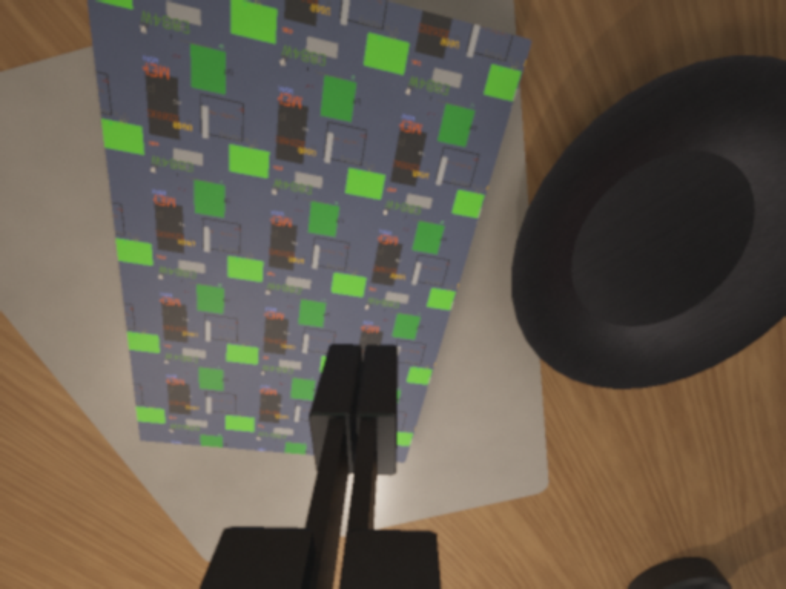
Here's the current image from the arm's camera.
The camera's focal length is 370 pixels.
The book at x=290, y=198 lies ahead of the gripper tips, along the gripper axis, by 7.9 cm.
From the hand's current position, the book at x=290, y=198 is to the left.
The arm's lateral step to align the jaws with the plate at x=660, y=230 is 15.0 cm to the right.
